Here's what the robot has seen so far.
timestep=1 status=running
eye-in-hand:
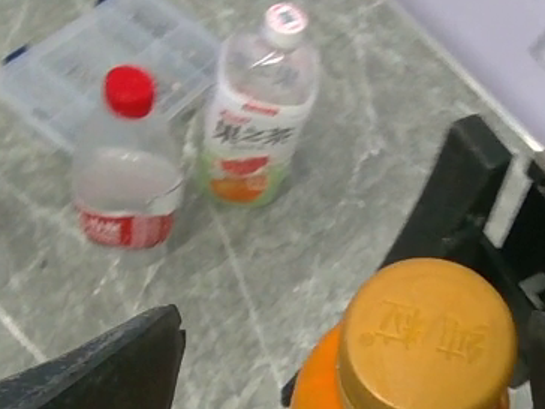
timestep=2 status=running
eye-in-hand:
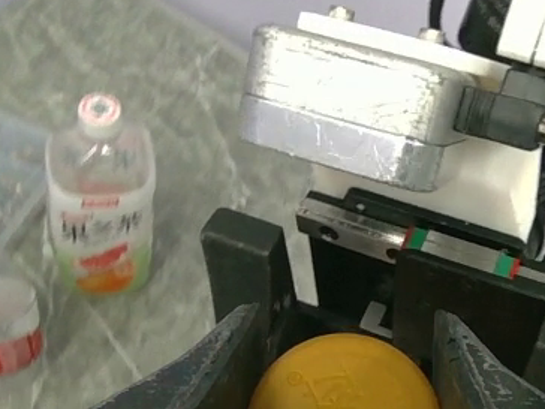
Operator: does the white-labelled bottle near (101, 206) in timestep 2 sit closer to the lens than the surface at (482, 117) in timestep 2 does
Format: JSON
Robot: {"result": false}
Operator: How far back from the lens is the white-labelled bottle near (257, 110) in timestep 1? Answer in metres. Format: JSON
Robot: {"result_m": 0.528}
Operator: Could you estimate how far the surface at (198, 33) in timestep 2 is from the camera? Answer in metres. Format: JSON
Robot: {"result_m": 0.909}
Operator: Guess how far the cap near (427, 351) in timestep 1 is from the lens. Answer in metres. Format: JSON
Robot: {"result_m": 0.134}
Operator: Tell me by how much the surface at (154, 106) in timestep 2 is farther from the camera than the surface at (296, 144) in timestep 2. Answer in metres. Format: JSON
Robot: {"result_m": 0.692}
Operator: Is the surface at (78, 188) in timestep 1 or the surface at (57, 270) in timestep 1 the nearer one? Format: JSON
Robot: {"result": "surface at (78, 188) in timestep 1"}
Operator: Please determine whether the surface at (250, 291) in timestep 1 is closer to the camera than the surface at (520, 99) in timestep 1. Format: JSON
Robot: {"result": true}
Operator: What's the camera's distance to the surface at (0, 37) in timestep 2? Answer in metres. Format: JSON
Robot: {"result_m": 0.836}
